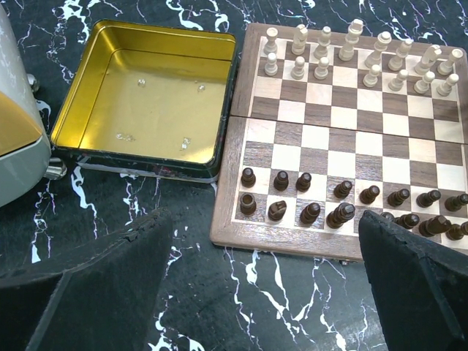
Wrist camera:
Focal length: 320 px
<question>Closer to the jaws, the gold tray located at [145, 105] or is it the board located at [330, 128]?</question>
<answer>The board</answer>
